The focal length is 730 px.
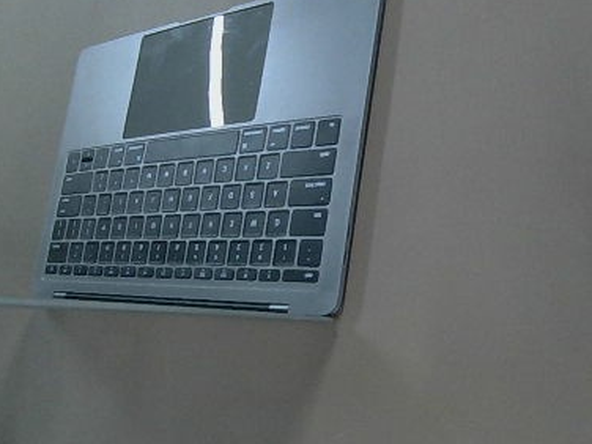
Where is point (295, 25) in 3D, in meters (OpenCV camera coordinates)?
(0.000, -0.125, 0.478)

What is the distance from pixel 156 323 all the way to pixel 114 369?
0.050m

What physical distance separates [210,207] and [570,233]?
237 mm

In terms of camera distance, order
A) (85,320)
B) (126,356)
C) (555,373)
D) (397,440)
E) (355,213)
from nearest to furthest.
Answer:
(555,373) → (397,440) → (355,213) → (126,356) → (85,320)

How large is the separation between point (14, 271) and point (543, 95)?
46.3cm

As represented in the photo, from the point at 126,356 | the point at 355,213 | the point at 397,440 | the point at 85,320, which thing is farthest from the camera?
the point at 85,320

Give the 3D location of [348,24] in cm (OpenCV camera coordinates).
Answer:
(3.2, -11.9, 45.0)

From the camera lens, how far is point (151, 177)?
1.737 ft

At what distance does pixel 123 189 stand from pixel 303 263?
188 millimetres

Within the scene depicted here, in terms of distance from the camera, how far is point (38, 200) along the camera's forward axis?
25.08 inches

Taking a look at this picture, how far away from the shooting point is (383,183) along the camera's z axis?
1.352 feet

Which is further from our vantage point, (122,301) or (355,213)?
(122,301)

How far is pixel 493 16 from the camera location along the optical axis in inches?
15.60

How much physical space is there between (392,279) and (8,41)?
1.727ft

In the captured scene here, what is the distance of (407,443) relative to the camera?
1.179ft

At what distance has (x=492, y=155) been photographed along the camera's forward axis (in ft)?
1.225

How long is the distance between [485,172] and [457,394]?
0.376ft

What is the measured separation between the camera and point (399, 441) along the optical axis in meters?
0.363

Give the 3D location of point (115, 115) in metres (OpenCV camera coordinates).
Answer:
(-0.138, -0.081, 0.579)

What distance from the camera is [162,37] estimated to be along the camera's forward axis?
567 millimetres

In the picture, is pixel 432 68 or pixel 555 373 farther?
pixel 432 68

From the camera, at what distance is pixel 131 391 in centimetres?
50.1

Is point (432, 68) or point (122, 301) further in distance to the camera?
point (122, 301)
